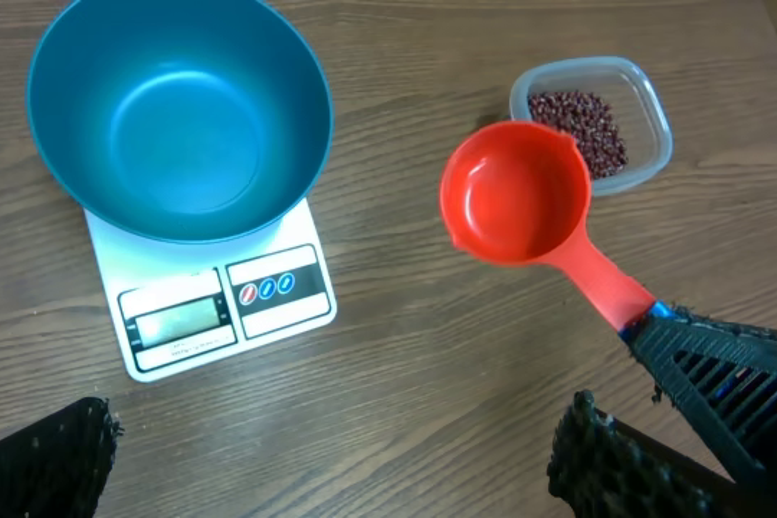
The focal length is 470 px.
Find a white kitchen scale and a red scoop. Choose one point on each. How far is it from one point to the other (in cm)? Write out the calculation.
White kitchen scale: pixel (207, 301), depth ≈ 32.7 cm
Red scoop: pixel (515, 186), depth ≈ 22.4 cm
Offset in the image plane ≈ 18.9 cm
Depth offset = 32.7 - 22.4 = 10.3 cm
Straight-line distance = sqrt(offset in the image plane^2 + depth offset^2) = sqrt(18.9^2 + 10.3^2) = 21.5 cm
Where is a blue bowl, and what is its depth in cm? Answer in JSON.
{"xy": [183, 117], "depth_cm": 33.0}
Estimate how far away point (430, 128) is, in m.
0.437
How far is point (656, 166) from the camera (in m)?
0.418
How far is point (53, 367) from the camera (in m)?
0.308
